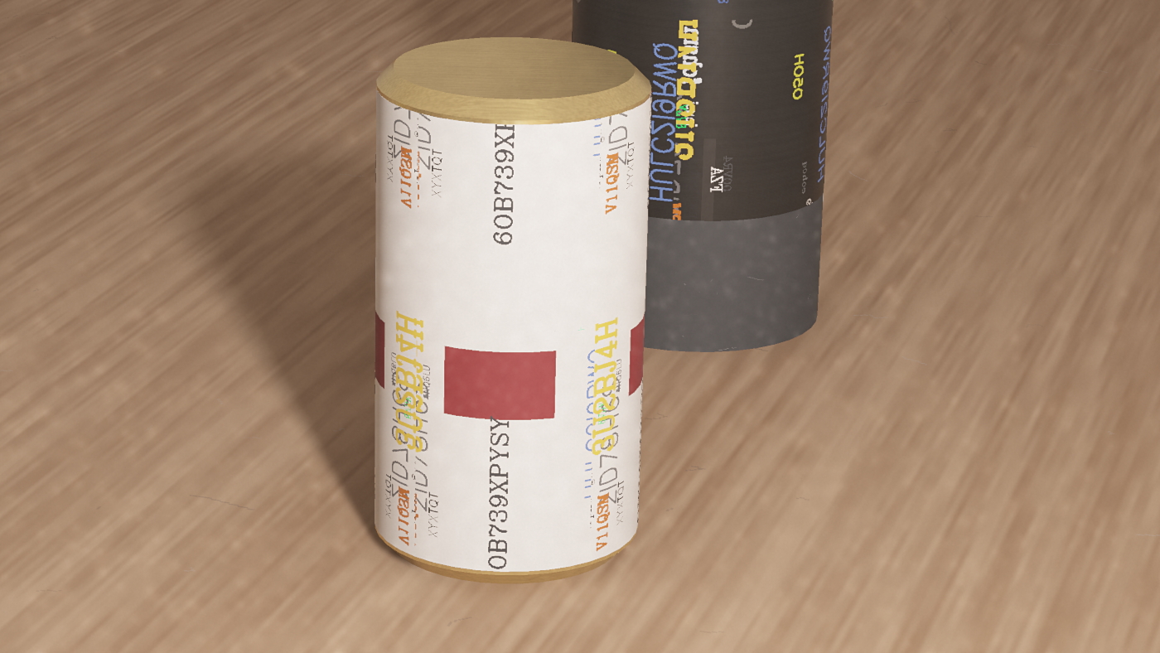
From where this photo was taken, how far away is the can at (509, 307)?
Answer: 79.4 centimeters
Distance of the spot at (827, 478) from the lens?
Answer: 89.3 centimeters
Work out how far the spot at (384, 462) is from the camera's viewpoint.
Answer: 82.8 centimeters
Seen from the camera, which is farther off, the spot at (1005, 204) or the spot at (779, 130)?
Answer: the spot at (1005, 204)
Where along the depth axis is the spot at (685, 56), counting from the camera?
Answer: 95.6 centimeters
